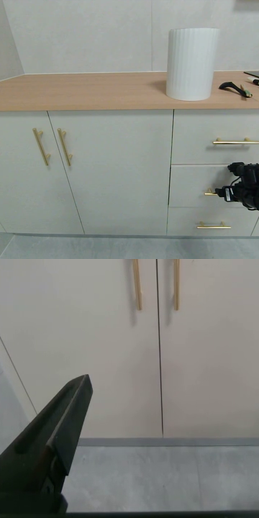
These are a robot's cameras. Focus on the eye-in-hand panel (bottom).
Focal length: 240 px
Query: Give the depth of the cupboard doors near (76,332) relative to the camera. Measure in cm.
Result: approx. 59.4 cm
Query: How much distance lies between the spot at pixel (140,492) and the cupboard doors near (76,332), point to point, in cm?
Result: approx. 52.8 cm
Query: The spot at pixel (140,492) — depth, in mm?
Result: approx. 759 mm
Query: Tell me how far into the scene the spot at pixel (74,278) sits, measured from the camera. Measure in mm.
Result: approx. 517 mm
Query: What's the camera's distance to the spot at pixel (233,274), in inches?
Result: approx. 18.1 in
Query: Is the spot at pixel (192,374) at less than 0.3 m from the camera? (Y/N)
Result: N
